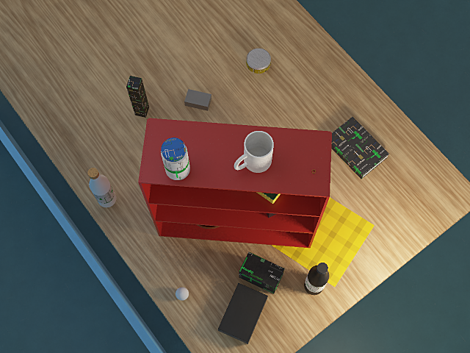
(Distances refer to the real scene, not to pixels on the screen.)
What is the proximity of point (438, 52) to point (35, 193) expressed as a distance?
205.3 cm

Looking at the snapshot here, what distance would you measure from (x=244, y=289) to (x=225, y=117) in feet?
1.948

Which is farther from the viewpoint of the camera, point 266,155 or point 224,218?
point 224,218

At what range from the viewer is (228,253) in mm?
2136

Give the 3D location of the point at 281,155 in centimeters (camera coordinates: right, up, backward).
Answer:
(11.7, 5.3, -172.7)

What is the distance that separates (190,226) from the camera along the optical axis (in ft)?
7.083

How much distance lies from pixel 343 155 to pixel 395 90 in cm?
123.5

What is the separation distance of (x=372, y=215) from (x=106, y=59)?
41.27 inches

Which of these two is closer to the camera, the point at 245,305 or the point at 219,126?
the point at 219,126

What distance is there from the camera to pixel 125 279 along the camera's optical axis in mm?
2998

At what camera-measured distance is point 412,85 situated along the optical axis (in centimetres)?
333.4

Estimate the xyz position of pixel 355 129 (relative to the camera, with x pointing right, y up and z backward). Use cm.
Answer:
(39.4, 15.5, -225.3)

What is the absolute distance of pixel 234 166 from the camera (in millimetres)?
1653

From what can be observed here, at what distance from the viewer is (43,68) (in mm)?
2371

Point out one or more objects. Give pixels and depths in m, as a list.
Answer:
- bottle (316, 279): 1.938 m
- mug (256, 148): 1.730 m

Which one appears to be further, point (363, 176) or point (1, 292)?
point (1, 292)

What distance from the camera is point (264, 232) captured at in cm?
215.2

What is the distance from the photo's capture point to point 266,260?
204.5cm
